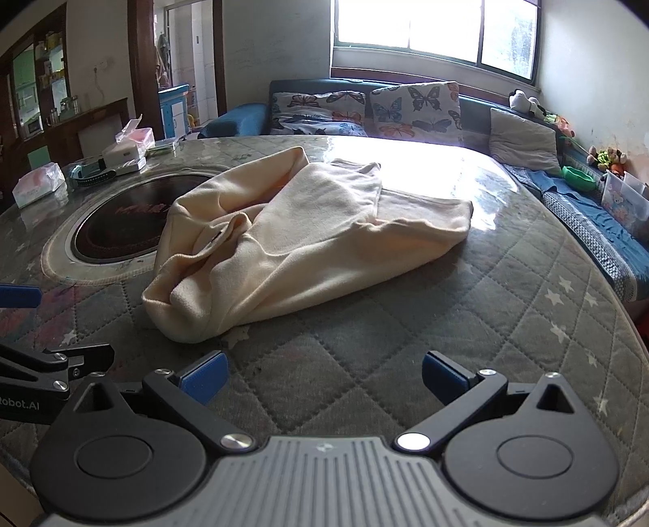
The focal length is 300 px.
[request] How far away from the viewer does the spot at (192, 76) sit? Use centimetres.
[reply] 317 centimetres from the camera.
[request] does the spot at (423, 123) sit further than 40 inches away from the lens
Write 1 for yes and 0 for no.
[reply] 1
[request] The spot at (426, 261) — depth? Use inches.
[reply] Approximately 10 inches.
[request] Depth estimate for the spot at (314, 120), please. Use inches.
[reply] It's roughly 65 inches from the lens.
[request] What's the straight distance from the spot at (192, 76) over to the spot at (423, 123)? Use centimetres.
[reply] Just about 346 centimetres.
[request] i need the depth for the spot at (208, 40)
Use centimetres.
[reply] Roughly 301 centimetres from the viewpoint.
